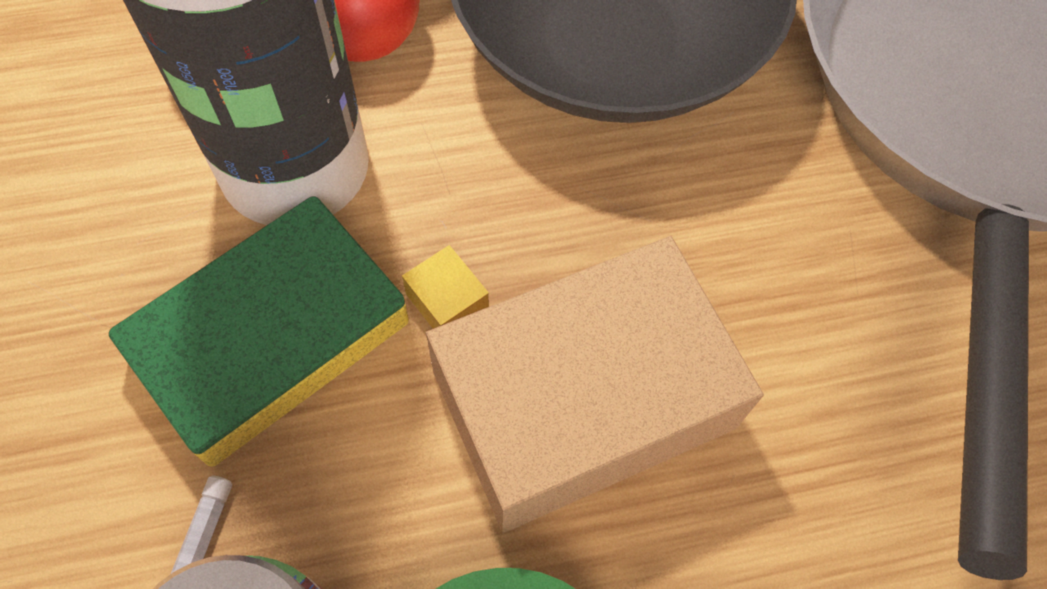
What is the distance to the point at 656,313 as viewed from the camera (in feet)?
1.234

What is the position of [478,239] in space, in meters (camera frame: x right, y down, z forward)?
(-0.022, -0.027, 0.444)

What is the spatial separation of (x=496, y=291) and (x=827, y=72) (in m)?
0.192

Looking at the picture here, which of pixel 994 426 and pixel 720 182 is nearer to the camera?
pixel 994 426

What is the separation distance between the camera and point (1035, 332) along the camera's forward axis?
1.415 ft

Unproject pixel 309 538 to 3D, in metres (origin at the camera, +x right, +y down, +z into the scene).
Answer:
(-0.090, 0.103, 0.382)

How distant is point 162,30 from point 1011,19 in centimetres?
44.8

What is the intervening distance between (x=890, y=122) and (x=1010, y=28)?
0.103 m

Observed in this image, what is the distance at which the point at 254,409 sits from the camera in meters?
0.378

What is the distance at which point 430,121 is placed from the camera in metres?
0.473

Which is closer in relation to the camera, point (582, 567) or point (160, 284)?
point (582, 567)

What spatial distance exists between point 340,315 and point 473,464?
8.7 cm

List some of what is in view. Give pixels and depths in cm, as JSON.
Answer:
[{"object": "box", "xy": [590, 380], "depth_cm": 36.3}]

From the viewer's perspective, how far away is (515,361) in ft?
1.199

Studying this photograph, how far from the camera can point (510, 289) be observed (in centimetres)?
43.3

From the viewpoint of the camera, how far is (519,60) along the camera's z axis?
0.478 metres

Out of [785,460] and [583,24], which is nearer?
[785,460]

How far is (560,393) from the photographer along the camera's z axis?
1.182 ft
